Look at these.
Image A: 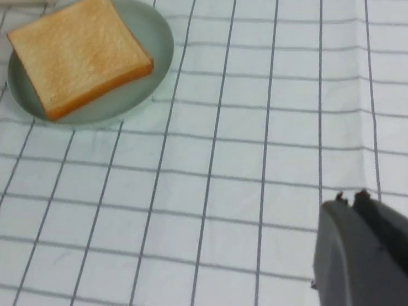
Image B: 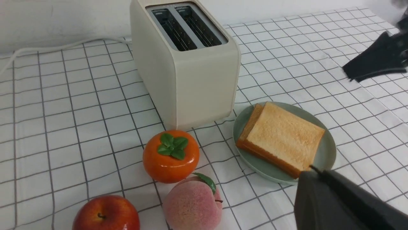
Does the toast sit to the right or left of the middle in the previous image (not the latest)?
left

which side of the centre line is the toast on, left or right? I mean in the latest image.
right

